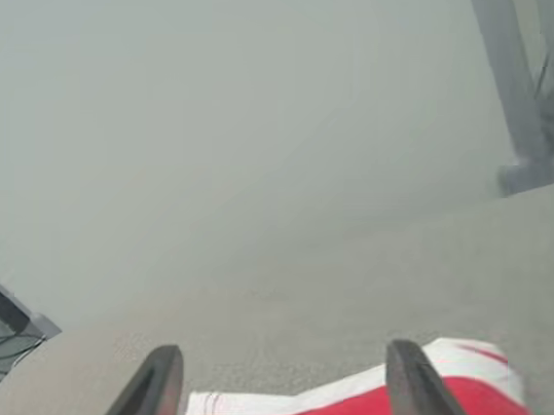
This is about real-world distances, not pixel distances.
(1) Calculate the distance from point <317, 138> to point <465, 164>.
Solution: Roughly 176 millimeters
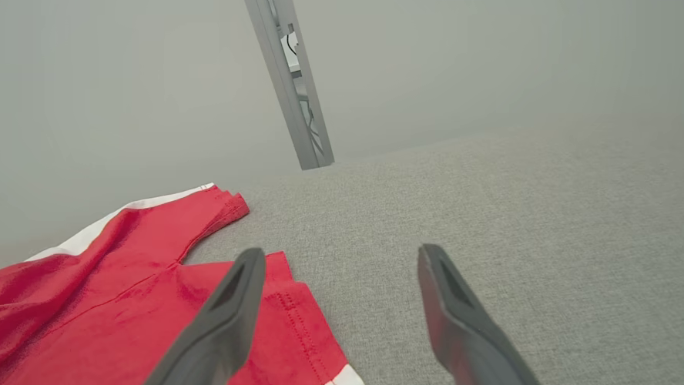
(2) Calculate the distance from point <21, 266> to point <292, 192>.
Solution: Roughly 244 millimeters
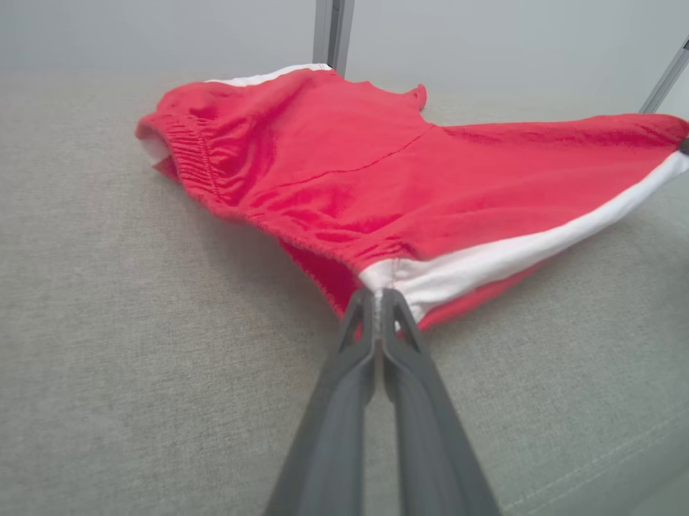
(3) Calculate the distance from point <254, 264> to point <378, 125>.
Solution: Roughly 168 millimeters
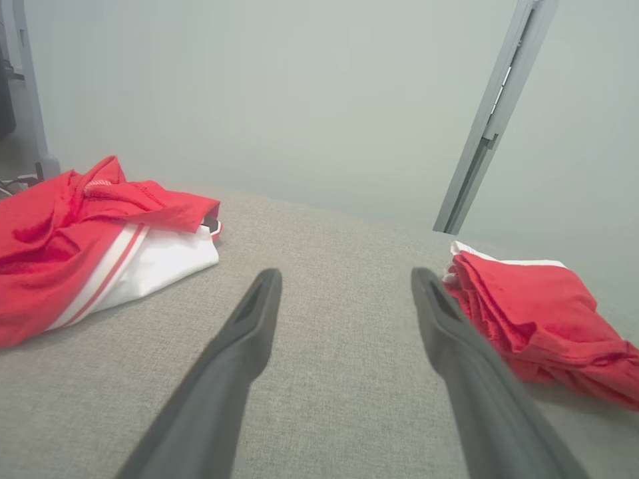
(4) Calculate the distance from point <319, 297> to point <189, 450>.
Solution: Roughly 235 millimeters
